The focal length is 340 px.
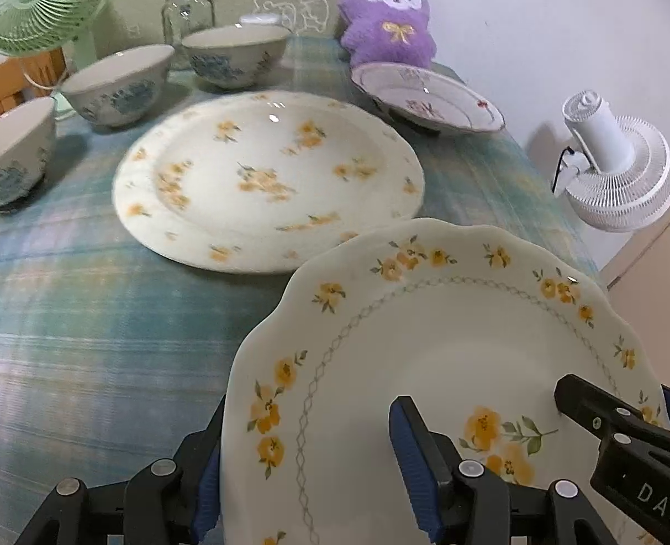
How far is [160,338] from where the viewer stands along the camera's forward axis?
15.8 cm

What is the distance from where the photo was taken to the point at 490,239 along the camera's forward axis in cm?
16.0

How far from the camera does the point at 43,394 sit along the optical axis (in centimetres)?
12.6

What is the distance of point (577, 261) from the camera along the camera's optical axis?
241 millimetres

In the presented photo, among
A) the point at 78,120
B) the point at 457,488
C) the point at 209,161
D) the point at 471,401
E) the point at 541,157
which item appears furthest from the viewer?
the point at 541,157

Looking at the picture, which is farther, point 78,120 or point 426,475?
point 78,120

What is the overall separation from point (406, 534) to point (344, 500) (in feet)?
0.091

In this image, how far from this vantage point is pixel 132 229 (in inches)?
6.18

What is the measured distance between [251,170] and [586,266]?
0.290 meters

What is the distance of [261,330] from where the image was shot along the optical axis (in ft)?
0.351

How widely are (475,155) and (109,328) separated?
0.345 metres

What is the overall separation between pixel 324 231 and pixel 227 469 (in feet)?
0.394

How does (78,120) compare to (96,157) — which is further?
(78,120)

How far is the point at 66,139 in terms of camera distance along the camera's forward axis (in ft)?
0.908

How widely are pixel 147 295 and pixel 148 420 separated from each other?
7.3cm

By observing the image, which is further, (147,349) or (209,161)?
(209,161)

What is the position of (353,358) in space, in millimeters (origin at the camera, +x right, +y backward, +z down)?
(7, -127, 33)

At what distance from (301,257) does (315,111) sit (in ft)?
0.547

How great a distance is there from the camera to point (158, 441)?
0.127 metres

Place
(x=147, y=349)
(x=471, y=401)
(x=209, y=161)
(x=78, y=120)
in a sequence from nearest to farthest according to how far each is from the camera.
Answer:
(x=471, y=401), (x=147, y=349), (x=209, y=161), (x=78, y=120)

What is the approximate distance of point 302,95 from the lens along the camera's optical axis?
271mm

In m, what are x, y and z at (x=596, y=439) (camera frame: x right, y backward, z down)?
(0.133, -0.116, 0.077)

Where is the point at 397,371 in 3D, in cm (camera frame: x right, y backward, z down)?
(2.6, -13.1, 4.0)
